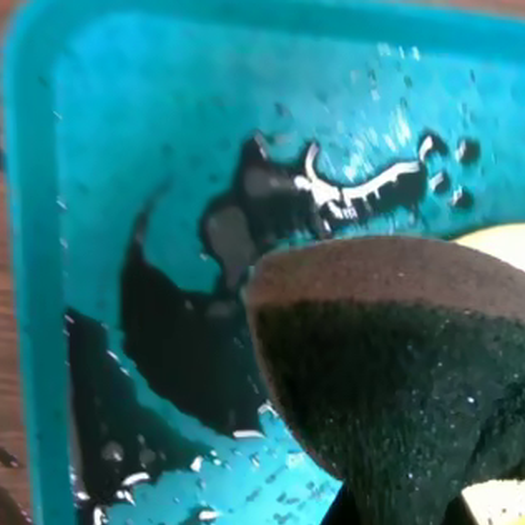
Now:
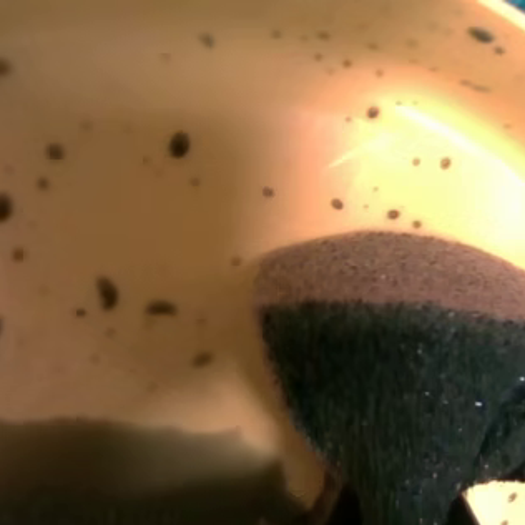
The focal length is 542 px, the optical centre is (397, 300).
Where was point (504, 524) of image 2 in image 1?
out of view
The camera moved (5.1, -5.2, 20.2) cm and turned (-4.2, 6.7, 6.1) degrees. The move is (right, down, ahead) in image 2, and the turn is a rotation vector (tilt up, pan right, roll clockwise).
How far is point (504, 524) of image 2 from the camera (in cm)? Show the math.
Match in image 1: out of view, so can't triangulate
Depth by eye ≈ 11.0 cm
